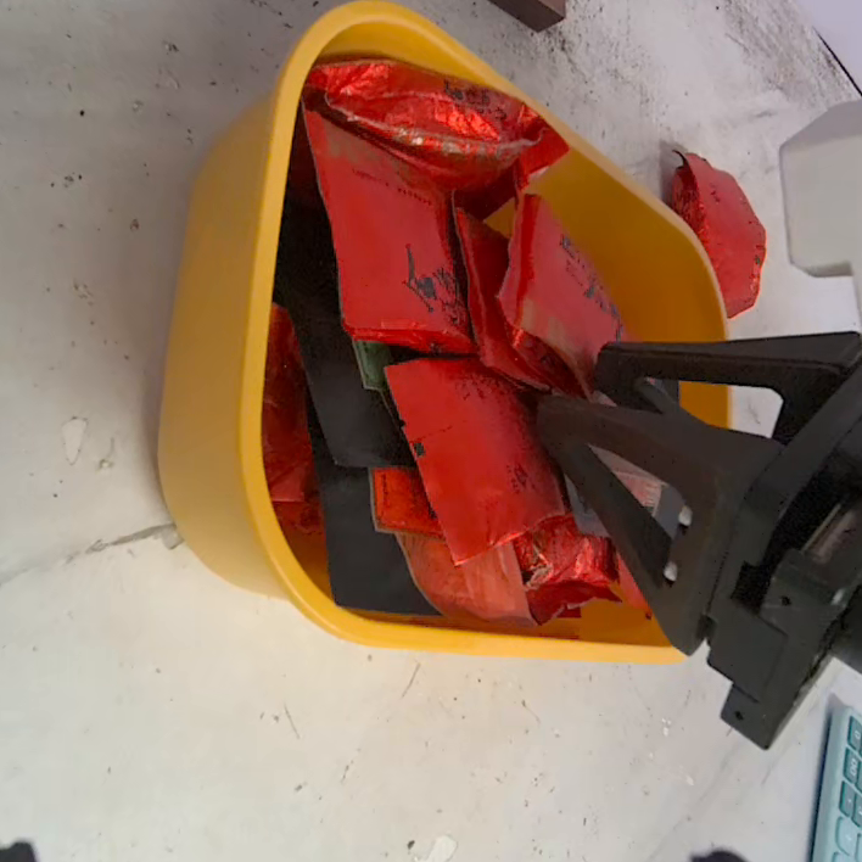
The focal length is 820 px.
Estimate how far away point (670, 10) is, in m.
0.49
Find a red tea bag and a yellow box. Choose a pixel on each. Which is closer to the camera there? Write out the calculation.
Red tea bag: at (491, 481), depth ≈ 23.2 cm
Yellow box: at (645, 252), depth ≈ 34.4 cm
Compare the depths: 23.2 < 34.4
Closer to the camera: red tea bag
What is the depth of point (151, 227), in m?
0.24
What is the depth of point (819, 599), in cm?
18.3
